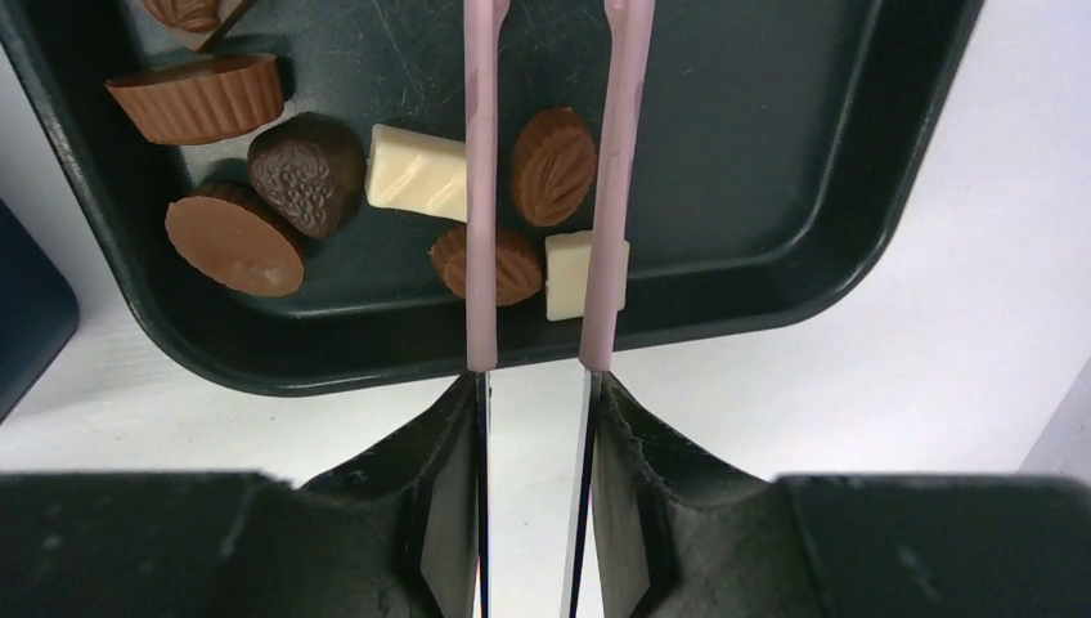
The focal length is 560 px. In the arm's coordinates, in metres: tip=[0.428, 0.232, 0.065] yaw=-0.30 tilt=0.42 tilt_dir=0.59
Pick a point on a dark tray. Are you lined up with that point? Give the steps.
Dark tray: at (797, 86)
Going straight down, the gripper lands at: (505, 300)
Offset right in the image ≈ 0.103 m
Offset up in the image ≈ 0.059 m
Image right, in the arm's axes = (cos(yaw), sin(yaw)) = (cos(-0.30), sin(-0.30)) = (0.955, -0.296)
Image up, in the arm's axes = (-sin(yaw), cos(yaw)) = (0.296, 0.955)
Move = offset right · image right + offset up · image up = 0.103 · (0.955, -0.296) + 0.059 · (0.296, 0.955) = (0.116, 0.026) m
New position = tip + move = (0.428, 0.232) + (0.116, 0.026) = (0.544, 0.258) m
Length of the move = √(0.116² + 0.026²) = 0.119 m
Lined up (within 0.02 m)? 0.119 ≥ 0.02, so no
